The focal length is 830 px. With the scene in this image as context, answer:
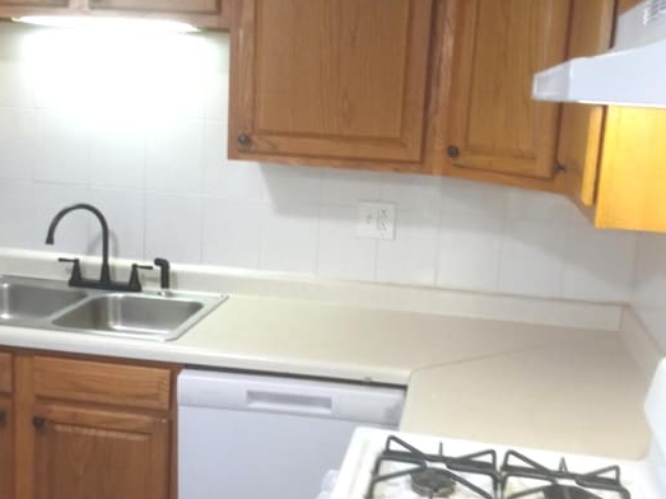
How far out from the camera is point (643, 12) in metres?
1.18

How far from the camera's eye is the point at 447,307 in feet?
8.17

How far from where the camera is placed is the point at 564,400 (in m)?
1.89

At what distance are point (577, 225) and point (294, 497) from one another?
1111mm

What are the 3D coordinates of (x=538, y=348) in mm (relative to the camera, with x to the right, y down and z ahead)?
(553, 266, 2243)

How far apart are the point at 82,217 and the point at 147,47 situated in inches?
22.7

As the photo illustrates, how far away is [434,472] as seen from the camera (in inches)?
55.2

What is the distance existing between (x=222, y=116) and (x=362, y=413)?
3.45 ft

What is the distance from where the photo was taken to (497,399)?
1.88m

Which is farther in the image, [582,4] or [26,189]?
[26,189]

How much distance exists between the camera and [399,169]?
2.19 meters

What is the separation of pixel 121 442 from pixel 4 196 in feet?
3.32

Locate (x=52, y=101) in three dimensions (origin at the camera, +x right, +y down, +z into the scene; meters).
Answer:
(-0.88, -0.47, 2.62)

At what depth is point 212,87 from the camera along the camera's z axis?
253 cm

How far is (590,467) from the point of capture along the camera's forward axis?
149cm

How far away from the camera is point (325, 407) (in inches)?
79.8

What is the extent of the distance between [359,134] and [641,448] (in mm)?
1022

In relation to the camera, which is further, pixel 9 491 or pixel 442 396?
pixel 9 491

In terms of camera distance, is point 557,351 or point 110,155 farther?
point 110,155

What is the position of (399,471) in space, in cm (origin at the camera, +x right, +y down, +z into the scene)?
(11, 37, 141)

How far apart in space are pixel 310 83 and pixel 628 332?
111 centimetres

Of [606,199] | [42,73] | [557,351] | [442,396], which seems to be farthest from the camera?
[42,73]

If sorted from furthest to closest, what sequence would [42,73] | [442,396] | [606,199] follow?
[42,73], [442,396], [606,199]
